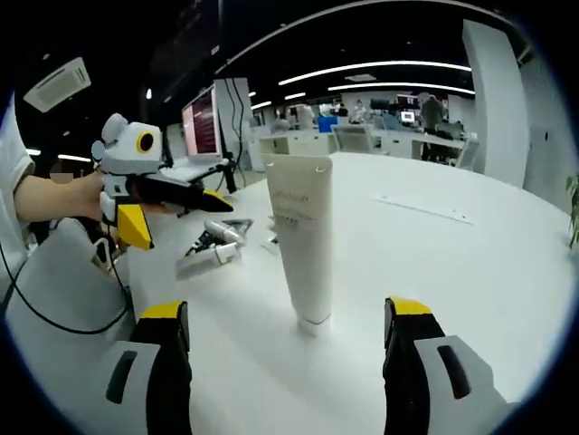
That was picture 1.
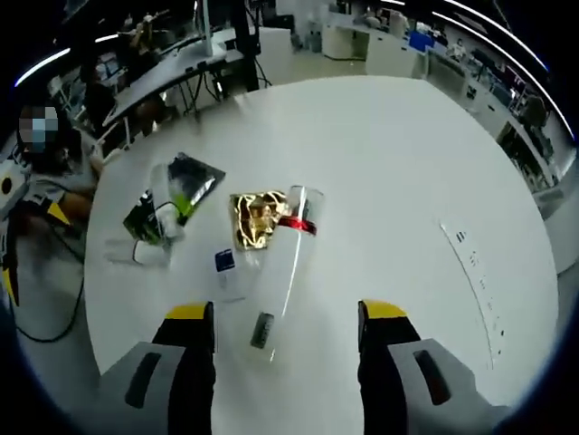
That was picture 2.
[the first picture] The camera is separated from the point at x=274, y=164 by 13 cm.
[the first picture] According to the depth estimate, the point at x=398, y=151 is 188 cm from the camera.
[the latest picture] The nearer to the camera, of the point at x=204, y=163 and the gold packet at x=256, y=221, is the gold packet at x=256, y=221.
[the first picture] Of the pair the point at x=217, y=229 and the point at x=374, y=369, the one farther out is the point at x=217, y=229.
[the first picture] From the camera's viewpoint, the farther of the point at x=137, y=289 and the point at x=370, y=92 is the point at x=370, y=92.
